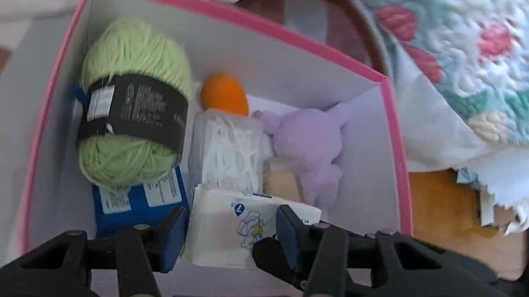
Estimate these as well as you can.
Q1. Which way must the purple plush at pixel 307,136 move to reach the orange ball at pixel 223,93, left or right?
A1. left

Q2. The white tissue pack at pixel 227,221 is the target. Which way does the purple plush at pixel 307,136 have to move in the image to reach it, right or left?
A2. left

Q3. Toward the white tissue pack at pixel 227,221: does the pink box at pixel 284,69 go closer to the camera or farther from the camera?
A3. closer

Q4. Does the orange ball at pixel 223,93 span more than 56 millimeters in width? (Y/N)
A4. N

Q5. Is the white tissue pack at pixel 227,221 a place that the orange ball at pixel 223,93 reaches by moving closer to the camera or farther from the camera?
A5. closer

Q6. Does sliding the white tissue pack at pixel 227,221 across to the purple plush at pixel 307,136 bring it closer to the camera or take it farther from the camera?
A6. farther

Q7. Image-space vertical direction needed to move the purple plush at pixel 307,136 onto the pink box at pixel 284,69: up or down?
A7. up

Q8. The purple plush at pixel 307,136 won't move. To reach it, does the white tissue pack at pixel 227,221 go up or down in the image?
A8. up

